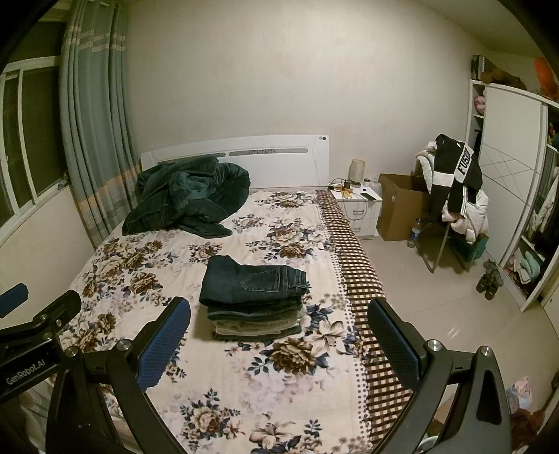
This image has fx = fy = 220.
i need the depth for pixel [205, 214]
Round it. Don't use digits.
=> one hundred twenty centimetres
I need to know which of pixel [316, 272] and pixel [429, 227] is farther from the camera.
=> pixel [429, 227]
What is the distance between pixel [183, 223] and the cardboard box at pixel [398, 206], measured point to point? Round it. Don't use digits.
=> one hundred sixty-seven centimetres
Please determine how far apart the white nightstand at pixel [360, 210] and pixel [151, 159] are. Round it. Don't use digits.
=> one hundred ninety-one centimetres
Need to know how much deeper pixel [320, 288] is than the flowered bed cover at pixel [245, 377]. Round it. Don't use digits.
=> twenty-nine centimetres
